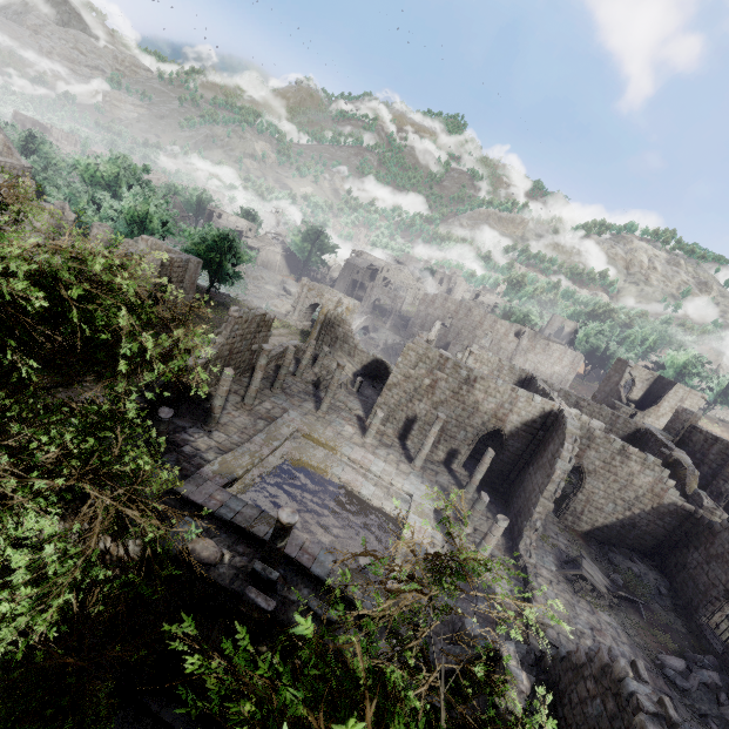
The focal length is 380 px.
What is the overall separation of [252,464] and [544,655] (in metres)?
13.4

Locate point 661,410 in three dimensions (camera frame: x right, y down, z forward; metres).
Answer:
(29.66, 4.58, 37.77)

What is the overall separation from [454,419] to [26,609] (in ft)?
78.8

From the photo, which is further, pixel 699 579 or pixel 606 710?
pixel 699 579

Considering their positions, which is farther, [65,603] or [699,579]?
[699,579]

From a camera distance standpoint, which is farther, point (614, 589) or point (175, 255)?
point (175, 255)

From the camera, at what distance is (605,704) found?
10.1 meters

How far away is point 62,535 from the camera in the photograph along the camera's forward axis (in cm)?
376

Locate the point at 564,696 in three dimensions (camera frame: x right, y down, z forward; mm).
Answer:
(6097, 10171, 11614)

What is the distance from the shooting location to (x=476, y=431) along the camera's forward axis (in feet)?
82.7

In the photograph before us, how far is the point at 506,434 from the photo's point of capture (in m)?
24.7

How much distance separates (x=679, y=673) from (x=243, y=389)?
25.3 m

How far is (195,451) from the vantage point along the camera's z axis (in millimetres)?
16972

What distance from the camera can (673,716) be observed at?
8831 millimetres

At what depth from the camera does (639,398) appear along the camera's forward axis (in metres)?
43.7

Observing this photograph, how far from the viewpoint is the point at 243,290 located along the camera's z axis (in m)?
71.6

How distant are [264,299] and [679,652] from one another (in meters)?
67.0

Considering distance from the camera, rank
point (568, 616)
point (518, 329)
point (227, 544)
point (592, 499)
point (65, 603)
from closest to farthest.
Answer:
point (65, 603)
point (227, 544)
point (568, 616)
point (592, 499)
point (518, 329)

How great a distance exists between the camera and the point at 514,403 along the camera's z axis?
2420 cm

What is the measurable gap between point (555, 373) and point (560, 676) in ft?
204

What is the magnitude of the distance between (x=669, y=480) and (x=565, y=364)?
4768 centimetres

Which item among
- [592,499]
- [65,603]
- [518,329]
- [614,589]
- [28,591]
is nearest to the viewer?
[28,591]

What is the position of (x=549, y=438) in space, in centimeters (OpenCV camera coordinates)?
(1107, 442, 2257)
